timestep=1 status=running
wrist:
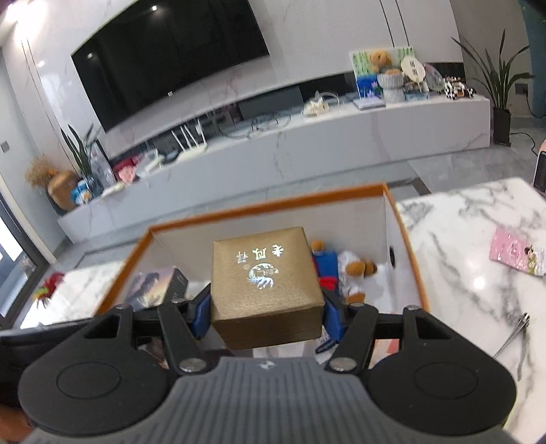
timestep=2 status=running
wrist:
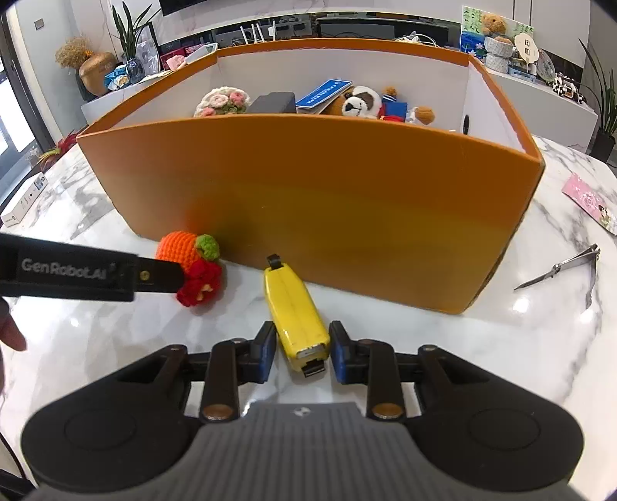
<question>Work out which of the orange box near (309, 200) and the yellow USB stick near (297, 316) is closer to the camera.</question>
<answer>the yellow USB stick</answer>
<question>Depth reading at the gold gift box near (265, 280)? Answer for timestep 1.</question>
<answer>12.0 cm</answer>
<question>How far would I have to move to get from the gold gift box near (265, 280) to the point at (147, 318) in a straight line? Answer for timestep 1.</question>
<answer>5.7 cm</answer>
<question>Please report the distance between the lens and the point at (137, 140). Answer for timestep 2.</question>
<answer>13.9 cm</answer>
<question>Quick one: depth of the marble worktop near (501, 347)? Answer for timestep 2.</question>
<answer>14.5 cm</answer>
